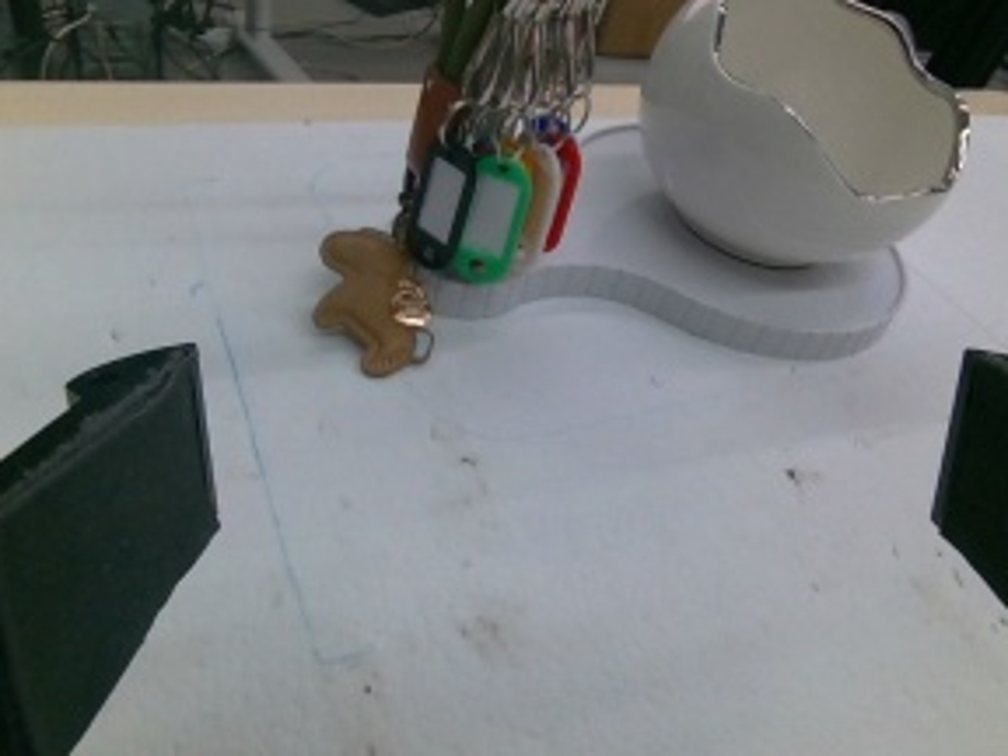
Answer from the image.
From this photo, how wide is the white eggshell-shaped ceramic bowl @ (838, 183)?
a. 13 centimetres
b. 9 centimetres
a. 13 centimetres
How far is the white eggshell-shaped ceramic bowl @ (838, 183) from me, looking through this camera?
a. 11 centimetres
b. 27 centimetres
c. 44 centimetres
d. 17 centimetres
b. 27 centimetres
